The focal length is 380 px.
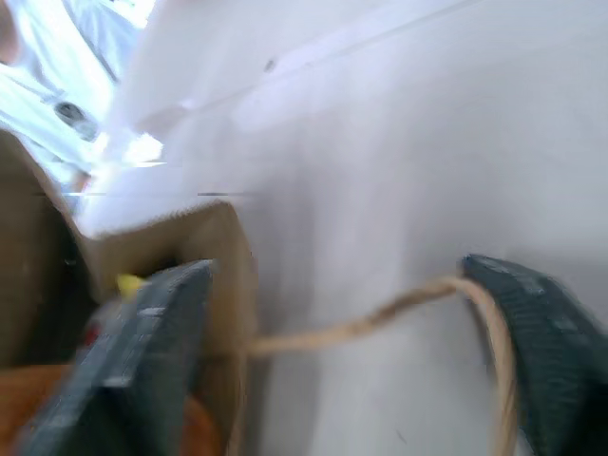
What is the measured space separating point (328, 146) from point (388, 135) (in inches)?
1.30

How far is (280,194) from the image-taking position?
189 millimetres

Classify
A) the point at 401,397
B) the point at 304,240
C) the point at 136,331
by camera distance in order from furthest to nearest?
the point at 304,240
the point at 401,397
the point at 136,331

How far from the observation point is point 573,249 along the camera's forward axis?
0.310 ft

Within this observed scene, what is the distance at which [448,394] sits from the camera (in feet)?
0.320

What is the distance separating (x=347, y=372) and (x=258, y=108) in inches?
6.66

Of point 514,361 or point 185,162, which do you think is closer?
point 514,361

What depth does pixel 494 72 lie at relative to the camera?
5.04 inches

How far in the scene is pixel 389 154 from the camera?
0.486 feet

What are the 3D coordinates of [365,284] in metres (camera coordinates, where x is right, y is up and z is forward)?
(0.023, -0.020, 0.132)

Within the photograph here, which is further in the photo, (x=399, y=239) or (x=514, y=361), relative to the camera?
(x=399, y=239)

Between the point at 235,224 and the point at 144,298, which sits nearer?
the point at 144,298

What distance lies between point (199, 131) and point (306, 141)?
0.130 meters

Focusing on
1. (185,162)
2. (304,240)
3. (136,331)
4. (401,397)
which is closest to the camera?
(136,331)

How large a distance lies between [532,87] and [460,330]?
7.9 cm

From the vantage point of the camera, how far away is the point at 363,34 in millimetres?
186

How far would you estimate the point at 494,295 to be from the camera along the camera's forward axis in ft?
0.270

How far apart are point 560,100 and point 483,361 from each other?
80 mm

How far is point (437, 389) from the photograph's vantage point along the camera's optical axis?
0.329 ft

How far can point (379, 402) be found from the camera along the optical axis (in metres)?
0.112

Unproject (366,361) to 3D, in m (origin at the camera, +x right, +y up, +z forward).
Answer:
(0.021, -0.043, 0.119)

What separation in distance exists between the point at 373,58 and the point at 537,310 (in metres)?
0.142

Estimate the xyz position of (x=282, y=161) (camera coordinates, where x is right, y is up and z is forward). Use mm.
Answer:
(-9, 35, 198)
